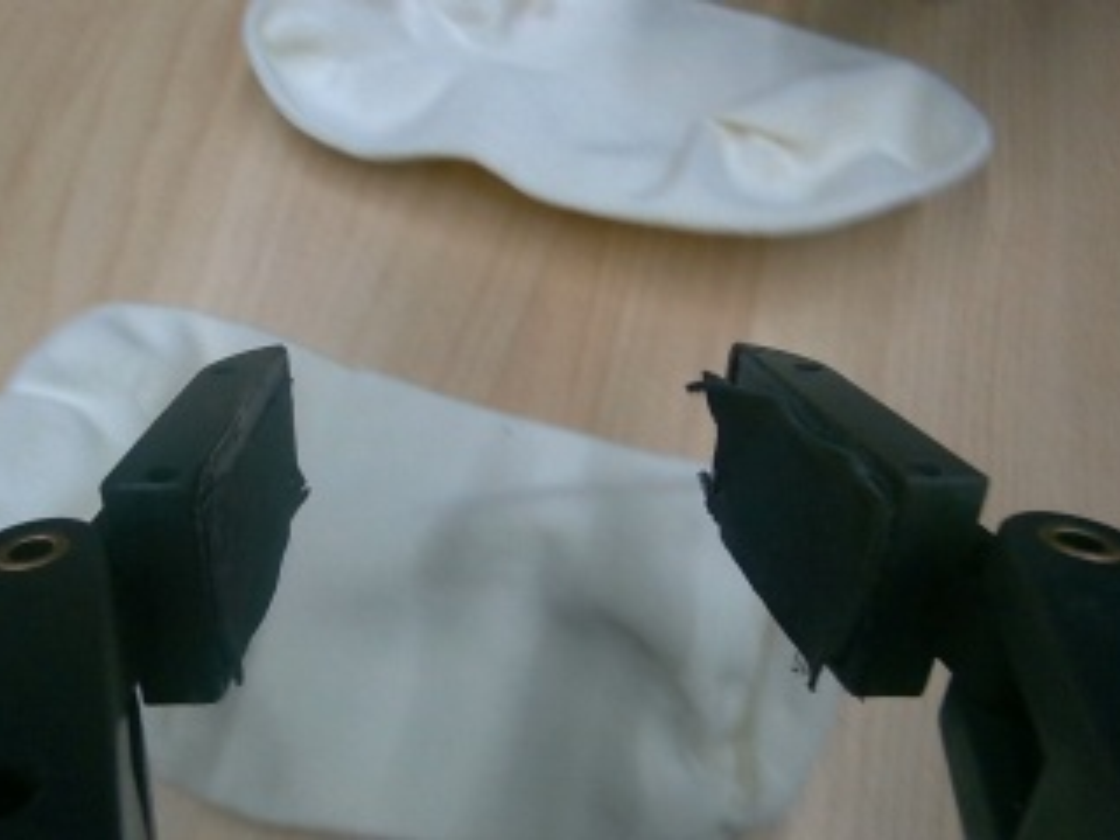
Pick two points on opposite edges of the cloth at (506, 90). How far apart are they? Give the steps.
Physical span: about 17.8 cm
Endpoints: (248, 56), (984, 154)
Apparent span = sqrt((984 - 248)^2 + (154 - 56)^2) = 742 px
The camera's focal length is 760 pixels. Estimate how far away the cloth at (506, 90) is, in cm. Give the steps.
Distance = focal length * physical span / apparent span = 760 * 17.8 / 742 = 18.2 cm
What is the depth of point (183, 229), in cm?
17.8
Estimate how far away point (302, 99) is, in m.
0.190
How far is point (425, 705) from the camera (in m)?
0.133
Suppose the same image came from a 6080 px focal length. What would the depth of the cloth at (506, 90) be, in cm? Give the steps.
Distance = focal length * physical span / apparent span = 6080 * 17.8 / 742 = 145.9 cm
